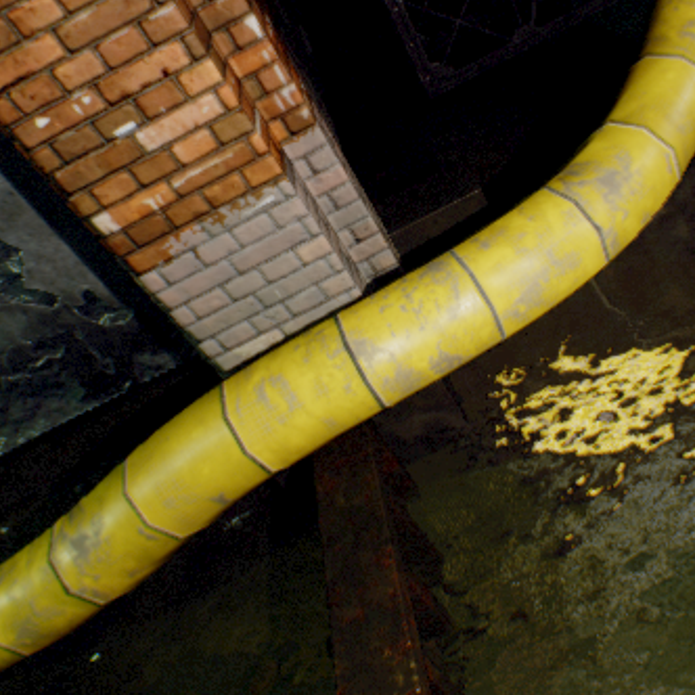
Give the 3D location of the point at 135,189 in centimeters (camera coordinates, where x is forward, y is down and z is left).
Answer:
(228, -55, 71)

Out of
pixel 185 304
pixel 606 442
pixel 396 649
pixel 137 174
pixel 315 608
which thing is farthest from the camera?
pixel 315 608

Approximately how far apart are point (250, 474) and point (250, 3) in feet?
5.62

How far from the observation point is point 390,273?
2971 millimetres

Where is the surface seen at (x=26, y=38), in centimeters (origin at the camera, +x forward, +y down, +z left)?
(193, -91, 94)

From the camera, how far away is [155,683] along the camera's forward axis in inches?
125

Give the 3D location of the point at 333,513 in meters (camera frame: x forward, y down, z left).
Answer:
(2.48, 0.56, 0.04)

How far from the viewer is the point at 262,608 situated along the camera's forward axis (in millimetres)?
3145

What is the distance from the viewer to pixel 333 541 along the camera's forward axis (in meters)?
2.41

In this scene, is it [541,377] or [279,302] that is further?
[541,377]

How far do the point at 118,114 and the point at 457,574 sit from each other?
6.93 feet

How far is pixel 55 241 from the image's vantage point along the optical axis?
312 cm

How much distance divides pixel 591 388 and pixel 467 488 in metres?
0.70

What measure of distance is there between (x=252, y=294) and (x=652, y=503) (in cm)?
171

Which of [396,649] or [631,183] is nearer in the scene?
[396,649]

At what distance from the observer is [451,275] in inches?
94.6

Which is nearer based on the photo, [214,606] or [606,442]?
[606,442]

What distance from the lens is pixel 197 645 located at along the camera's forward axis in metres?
3.19

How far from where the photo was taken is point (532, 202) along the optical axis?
2.47 meters

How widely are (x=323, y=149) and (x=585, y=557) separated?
6.09 feet

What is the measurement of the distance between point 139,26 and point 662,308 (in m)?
2.44

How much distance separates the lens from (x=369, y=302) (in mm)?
2485

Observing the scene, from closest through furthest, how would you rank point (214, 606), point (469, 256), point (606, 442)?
point (469, 256) → point (606, 442) → point (214, 606)
